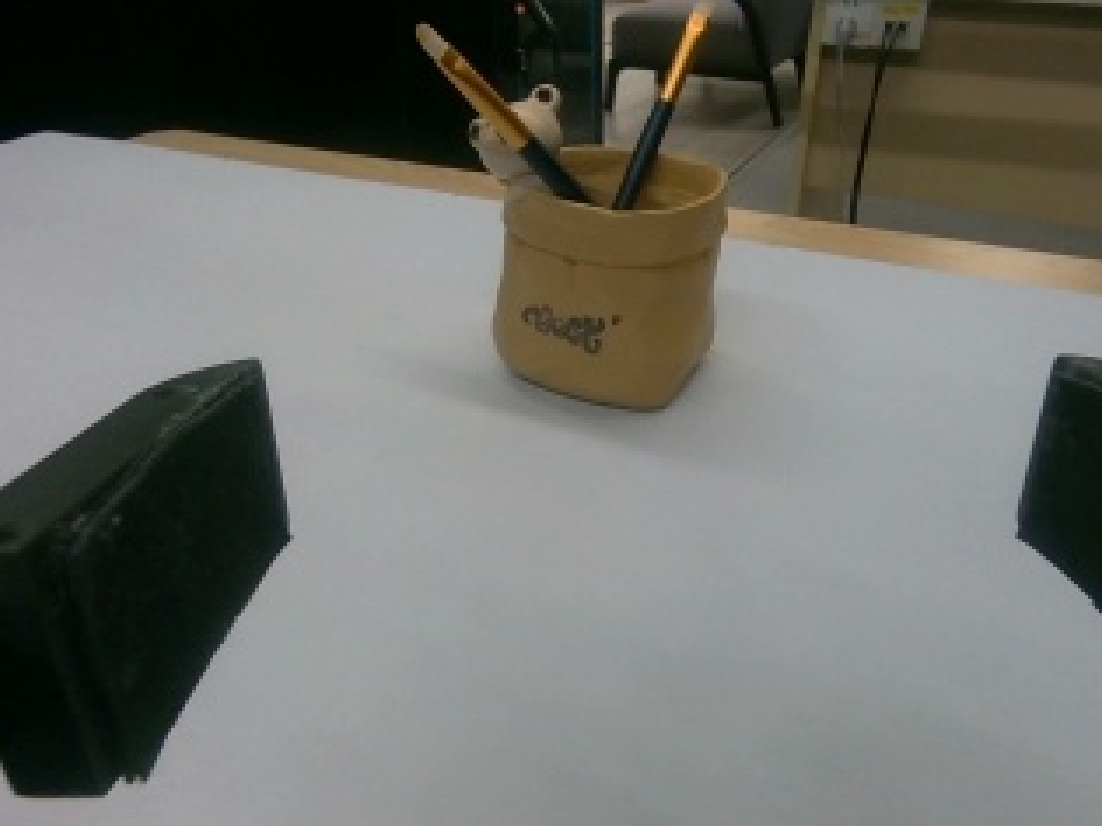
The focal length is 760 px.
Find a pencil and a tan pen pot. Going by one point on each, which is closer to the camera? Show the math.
Pencil: at (481, 96), depth ≈ 21.8 cm
Tan pen pot: at (606, 313), depth ≈ 25.8 cm
Depths: 21.8 < 25.8
Answer: pencil
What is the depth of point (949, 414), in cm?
27.2
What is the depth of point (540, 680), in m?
0.185
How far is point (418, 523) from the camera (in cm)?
23.2
